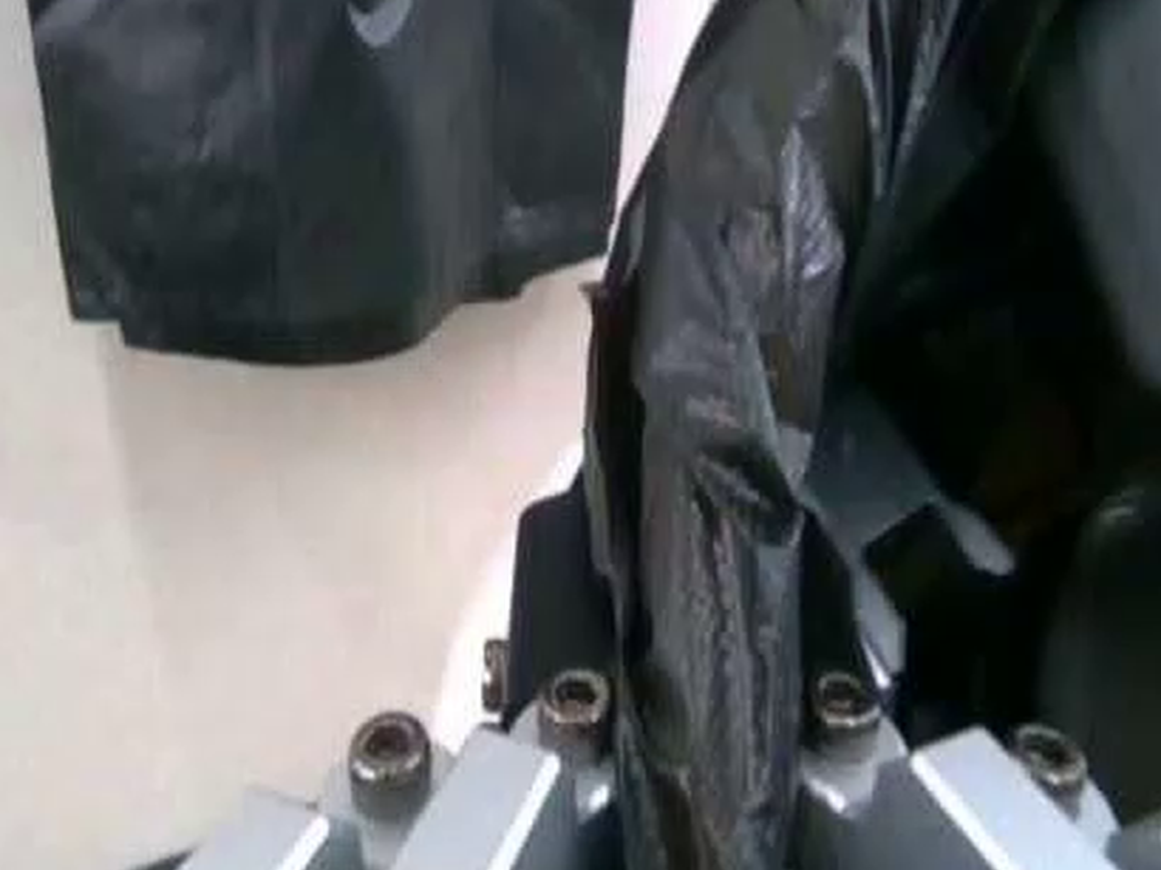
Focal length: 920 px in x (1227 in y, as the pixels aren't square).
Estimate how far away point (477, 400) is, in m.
0.556
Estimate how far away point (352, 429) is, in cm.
52.3
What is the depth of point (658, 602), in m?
0.096
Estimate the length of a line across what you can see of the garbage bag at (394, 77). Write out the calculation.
True size ≈ 26.7 cm
Edges: (41, 77), (621, 77)
Size in the image = 621 - 41 = 580 px
